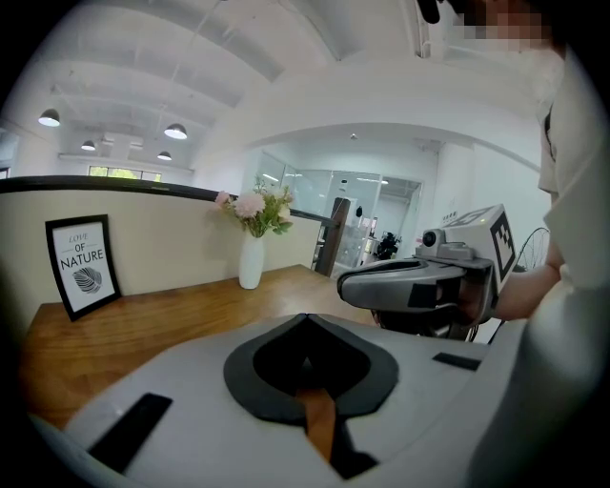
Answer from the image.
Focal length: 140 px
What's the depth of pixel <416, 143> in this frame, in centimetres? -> It's roughly 219.3 centimetres from the lens.
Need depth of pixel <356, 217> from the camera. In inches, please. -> Estimated at 126.0 inches.
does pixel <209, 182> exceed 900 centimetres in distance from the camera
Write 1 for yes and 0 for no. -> 0
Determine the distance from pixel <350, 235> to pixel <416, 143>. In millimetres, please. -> ~2558 millimetres
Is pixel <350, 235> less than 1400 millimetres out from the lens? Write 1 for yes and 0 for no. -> 0
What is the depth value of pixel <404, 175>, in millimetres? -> The depth is 2521 millimetres.
